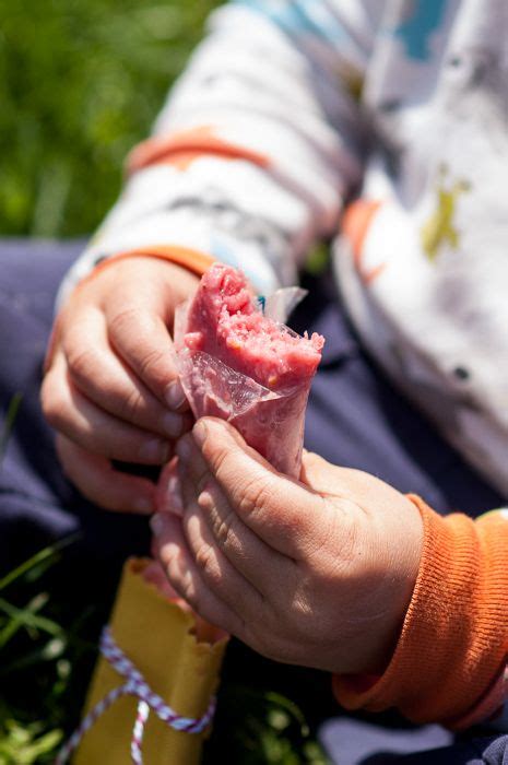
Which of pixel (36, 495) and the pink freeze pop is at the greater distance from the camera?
pixel (36, 495)

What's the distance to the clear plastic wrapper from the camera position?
0.347 m

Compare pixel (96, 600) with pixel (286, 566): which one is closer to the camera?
pixel (286, 566)

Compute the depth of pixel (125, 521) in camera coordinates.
0.446 m

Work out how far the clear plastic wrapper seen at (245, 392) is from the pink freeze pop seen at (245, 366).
0.007 m

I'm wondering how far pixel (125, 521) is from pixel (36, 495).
0.030 m

